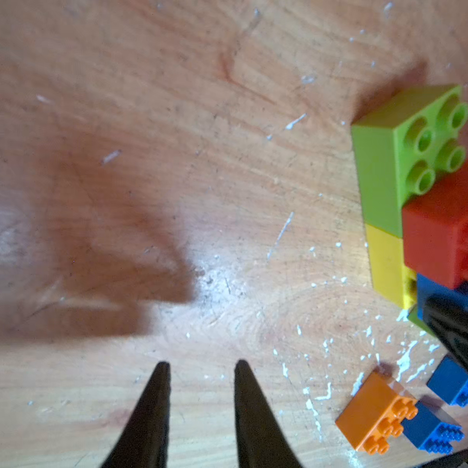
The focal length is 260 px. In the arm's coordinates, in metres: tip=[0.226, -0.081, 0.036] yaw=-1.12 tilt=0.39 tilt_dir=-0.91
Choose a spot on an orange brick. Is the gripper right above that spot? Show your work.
Orange brick: pixel (370, 420)
Going straight down, the gripper lands at: (182, 331)
Error right in the picture ≈ 0.127 m
Error up in the picture ≈ -0.101 m
Picture right, in the arm's axes = (cos(yaw), sin(yaw)) = (cos(-1.12), sin(-1.12)) = (0.436, -0.900)
Picture up, in the arm's axes = (-sin(yaw), cos(yaw)) = (0.900, 0.436)
Move = error right × picture right + error up × picture up = 0.127 × (0.436, -0.900) + (-0.101) × (0.900, 0.436) = (-0.036, -0.158) m
New position = tip + move = (0.226, -0.081) + (-0.036, -0.158) = (0.190, -0.239) m
Length of the move = √((-0.036)² + (-0.158)²) = 0.162 m
Lined up (within 0.02 m)? 0.162 ≥ 0.02, so no
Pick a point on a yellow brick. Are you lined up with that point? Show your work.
Yellow brick: pixel (394, 278)
Going straight down, the gripper lands at: (182, 331)
Error right in the picture ≈ 0.111 m
Error up in the picture ≈ 0.007 m
Picture right, in the arm's axes = (cos(yaw), sin(yaw)) = (cos(-1.12), sin(-1.12)) = (0.436, -0.900)
Picture up, in the arm's axes = (-sin(yaw), cos(yaw)) = (0.900, 0.436)
Move = error right × picture right + error up × picture up = 0.111 × (0.436, -0.900) + 0.007 × (0.900, 0.436) = (0.055, -0.097) m
New position = tip + move = (0.226, -0.081) + (0.055, -0.097) = (0.281, -0.178) m
Length of the move = √(0.055² + (-0.097)²) = 0.112 m
Lined up (within 0.02 m)? 0.112 ≥ 0.02, so no
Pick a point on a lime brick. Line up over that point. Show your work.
Lime brick: pixel (406, 148)
Going straight down, the gripper lands at: (182, 331)
Error right in the picture ≈ 0.084 m
Error up in the picture ≈ 0.070 m
Picture right, in the arm's axes = (cos(yaw), sin(yaw)) = (cos(-1.12), sin(-1.12)) = (0.436, -0.900)
Picture up, in the arm's axes = (-sin(yaw), cos(yaw)) = (0.900, 0.436)
Move = error right × picture right + error up × picture up = 0.084 × (0.436, -0.900) + 0.070 × (0.900, 0.436) = (0.100, -0.045) m
New position = tip + move = (0.226, -0.081) + (0.100, -0.045) = (0.326, -0.126) m
Length of the move = √(0.100² + (-0.045)²) = 0.110 m
Lined up already (within 0.02 m)? 0.110 ≥ 0.02, so no
